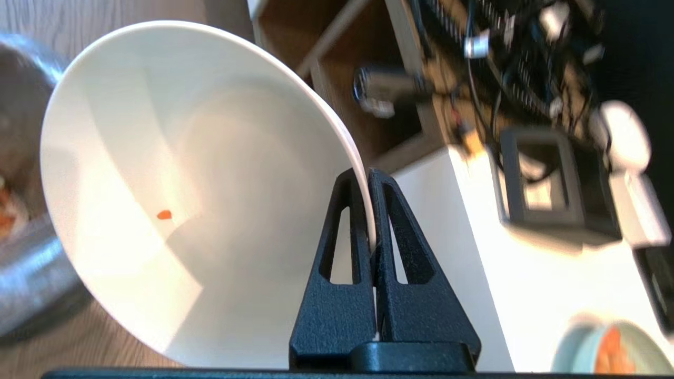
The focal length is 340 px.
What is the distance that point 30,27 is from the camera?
0.55 meters

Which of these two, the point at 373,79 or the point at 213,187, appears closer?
the point at 213,187

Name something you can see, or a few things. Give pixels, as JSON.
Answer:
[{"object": "pale-teal plate", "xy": [646, 352]}]

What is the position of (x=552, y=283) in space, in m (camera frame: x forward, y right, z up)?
(0.326, 0.208, -0.092)

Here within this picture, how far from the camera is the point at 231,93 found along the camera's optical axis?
0.15 meters

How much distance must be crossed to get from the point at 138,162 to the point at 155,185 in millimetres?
15

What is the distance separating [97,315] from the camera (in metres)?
0.46

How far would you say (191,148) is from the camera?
0.17 m

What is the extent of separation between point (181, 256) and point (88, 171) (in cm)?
6.2

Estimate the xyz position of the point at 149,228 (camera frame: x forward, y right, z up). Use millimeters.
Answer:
(176, -99, -21)

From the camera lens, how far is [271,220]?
18.2 centimetres

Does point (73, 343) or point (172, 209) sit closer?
point (172, 209)

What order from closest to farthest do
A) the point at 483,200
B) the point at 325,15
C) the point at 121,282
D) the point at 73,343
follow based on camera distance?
the point at 121,282, the point at 483,200, the point at 73,343, the point at 325,15

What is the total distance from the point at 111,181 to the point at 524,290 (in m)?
0.32

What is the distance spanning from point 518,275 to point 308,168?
0.24 m

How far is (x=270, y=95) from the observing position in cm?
14.3

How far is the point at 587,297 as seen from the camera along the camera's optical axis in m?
0.35

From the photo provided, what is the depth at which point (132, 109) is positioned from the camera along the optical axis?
145 mm
